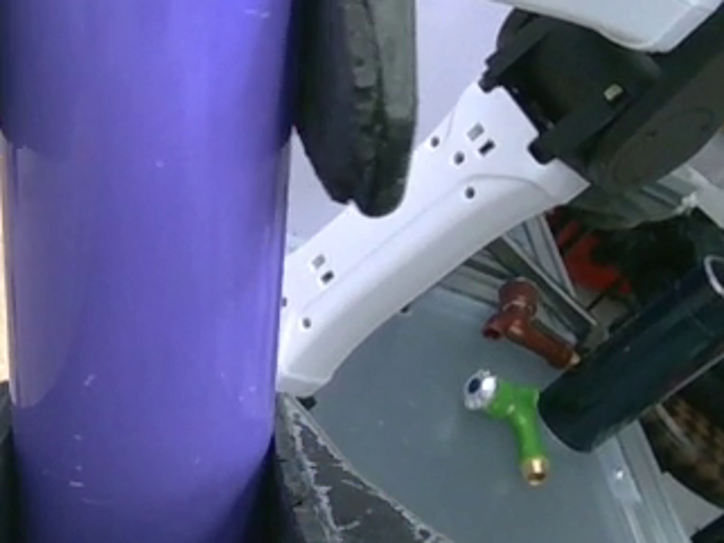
> Relative to the camera, is the point at (537,235) farther off than the point at (71,309)?
Yep
> nearer the camera? the point at (75,127) or the point at (380,444)
The point at (75,127)
> Depth-wise, the point at (301,323) or the point at (143,1): which comes first?
The point at (143,1)
> What's the spatial distance between the point at (75,127) and the point at (380,444)?
About 0.711 metres
> Say whether the point at (127,508) is located less than 0.04 metres from the camera that shot this.
Nope
